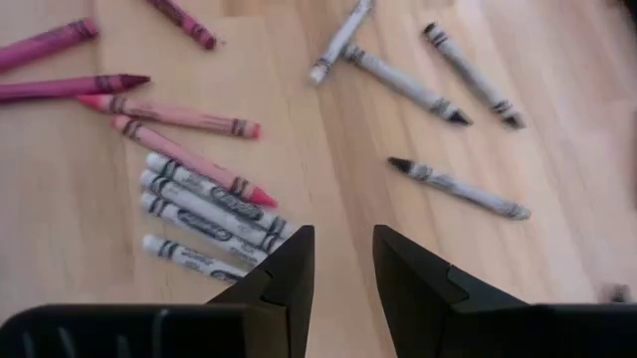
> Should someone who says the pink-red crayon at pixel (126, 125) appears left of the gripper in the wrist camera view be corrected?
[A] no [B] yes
[A]
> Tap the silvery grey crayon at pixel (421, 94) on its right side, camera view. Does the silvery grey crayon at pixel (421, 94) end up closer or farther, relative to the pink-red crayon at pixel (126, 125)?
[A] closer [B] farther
[A]
